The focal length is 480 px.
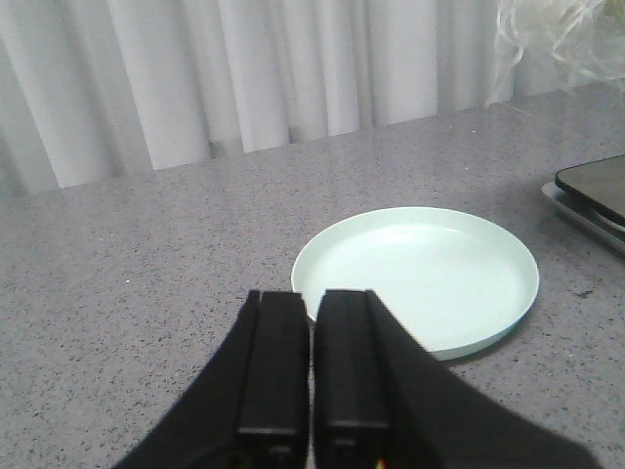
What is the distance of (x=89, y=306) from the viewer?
41.6 centimetres

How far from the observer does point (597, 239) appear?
403 millimetres

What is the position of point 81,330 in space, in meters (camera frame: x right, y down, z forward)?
(-0.186, 0.094, 0.387)

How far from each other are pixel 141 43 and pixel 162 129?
11.4cm

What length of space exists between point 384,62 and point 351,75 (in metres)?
0.058

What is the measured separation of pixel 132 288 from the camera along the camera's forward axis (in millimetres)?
430

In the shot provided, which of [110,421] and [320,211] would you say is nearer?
[110,421]

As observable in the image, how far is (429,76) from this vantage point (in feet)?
2.337

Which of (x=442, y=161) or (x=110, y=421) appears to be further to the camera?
(x=442, y=161)

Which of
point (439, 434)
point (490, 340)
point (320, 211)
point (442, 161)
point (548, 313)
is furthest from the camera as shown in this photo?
point (442, 161)

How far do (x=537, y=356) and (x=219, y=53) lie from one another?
1.788 ft

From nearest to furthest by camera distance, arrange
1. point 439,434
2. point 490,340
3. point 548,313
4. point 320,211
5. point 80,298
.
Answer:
1. point 439,434
2. point 490,340
3. point 548,313
4. point 80,298
5. point 320,211

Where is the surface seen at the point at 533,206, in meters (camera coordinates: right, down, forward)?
(0.212, -0.006, 0.464)

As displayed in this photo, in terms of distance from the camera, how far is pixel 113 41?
0.630 m

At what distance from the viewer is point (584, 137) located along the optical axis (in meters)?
0.597

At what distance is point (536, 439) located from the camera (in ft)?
0.210

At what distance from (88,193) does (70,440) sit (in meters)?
0.414

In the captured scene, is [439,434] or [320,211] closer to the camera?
[439,434]

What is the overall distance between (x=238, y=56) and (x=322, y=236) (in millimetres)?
333

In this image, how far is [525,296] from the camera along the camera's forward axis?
33.4cm

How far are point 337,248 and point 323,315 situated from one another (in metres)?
0.325

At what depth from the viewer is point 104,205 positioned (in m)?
0.603

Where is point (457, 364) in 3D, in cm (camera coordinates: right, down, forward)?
(9.1, 9.6, 30.5)
